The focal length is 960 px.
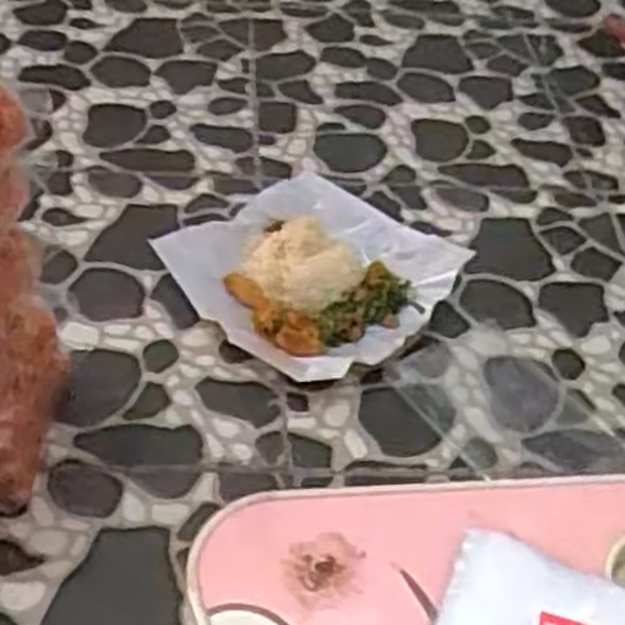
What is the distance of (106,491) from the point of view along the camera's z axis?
31.26 inches

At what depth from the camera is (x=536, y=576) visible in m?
0.499

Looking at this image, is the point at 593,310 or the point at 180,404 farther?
the point at 593,310

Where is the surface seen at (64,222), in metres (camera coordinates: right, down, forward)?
(-0.253, -0.093, 0.977)

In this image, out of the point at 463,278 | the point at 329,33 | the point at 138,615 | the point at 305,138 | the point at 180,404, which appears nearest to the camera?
the point at 138,615

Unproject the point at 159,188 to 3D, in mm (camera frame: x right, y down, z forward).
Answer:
(-164, -133, 1028)

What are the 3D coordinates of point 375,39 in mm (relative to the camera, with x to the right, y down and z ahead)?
(80, -350, 1222)

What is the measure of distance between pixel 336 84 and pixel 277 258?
0.335 m

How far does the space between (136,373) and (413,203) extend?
0.383 m

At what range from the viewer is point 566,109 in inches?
46.40

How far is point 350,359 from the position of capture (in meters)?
0.889

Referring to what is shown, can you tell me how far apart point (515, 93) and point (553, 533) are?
765mm

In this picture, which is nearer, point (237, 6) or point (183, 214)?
point (183, 214)

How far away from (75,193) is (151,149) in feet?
0.339

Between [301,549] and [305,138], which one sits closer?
[301,549]

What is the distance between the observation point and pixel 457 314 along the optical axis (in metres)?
0.946

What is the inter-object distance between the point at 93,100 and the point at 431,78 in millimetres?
415

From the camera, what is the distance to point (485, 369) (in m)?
0.914

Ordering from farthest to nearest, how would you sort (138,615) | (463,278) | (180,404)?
(463,278), (180,404), (138,615)

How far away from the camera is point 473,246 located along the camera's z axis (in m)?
0.993

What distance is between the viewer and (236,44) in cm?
119.0

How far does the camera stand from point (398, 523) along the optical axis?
0.530 m

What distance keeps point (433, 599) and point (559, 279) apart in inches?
21.97
